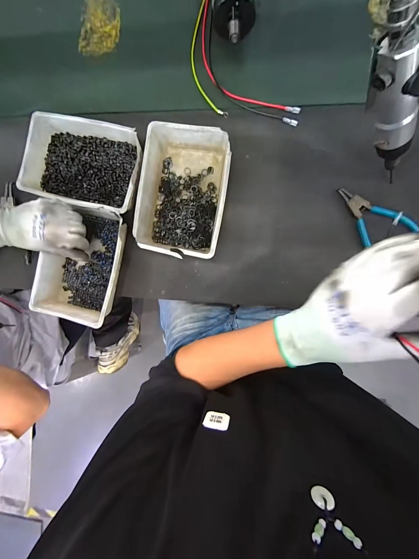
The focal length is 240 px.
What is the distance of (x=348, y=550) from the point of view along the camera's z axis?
159 mm

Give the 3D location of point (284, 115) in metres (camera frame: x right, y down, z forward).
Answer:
(0.130, -0.285, 0.408)

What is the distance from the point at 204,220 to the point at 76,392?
4.741ft

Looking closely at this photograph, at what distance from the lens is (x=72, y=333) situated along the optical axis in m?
0.721

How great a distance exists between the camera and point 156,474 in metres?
0.200

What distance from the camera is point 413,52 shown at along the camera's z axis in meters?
0.211

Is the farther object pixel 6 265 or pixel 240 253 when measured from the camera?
pixel 6 265

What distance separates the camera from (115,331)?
34.92 inches

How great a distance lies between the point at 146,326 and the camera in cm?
126.3

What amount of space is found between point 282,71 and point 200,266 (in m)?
0.365

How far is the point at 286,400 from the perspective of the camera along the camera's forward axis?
30.6cm

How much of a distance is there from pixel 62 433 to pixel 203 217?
160.6cm

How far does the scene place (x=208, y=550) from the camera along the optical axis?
15.5 cm

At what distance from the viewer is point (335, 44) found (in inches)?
14.85

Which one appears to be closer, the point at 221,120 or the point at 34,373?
the point at 221,120

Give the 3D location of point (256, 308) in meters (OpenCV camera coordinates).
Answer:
(0.118, 0.074, 0.589)

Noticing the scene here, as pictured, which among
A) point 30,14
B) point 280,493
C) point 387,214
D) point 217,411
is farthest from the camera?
point 30,14

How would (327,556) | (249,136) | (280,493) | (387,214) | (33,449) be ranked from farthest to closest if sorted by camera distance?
(33,449)
(249,136)
(387,214)
(280,493)
(327,556)

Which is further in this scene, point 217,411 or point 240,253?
point 240,253

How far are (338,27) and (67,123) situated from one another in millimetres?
483

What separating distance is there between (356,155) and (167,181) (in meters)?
0.326

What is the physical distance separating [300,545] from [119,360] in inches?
33.42

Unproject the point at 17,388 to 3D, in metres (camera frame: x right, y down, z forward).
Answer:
(-0.346, 0.196, 0.423)
